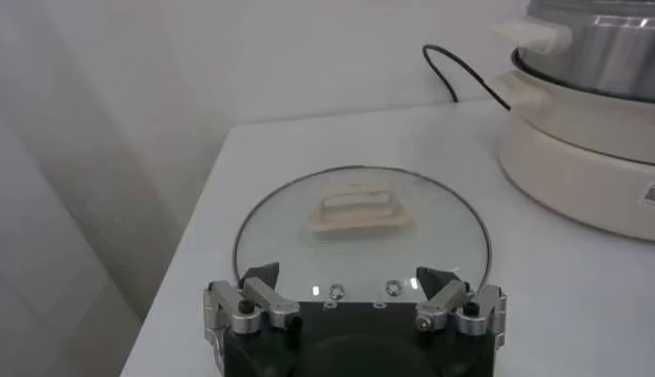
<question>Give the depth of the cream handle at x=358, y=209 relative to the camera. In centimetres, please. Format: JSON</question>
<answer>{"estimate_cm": 37}</answer>
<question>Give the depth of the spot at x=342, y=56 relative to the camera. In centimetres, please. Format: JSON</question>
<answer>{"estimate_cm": 62}</answer>
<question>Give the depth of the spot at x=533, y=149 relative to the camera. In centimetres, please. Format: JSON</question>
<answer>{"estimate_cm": 39}</answer>
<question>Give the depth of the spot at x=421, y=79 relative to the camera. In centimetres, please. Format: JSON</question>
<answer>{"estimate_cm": 66}</answer>
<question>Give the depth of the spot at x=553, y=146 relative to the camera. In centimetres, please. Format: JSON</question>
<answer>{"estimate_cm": 36}</answer>
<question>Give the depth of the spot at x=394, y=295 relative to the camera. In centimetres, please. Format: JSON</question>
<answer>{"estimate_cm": 32}</answer>
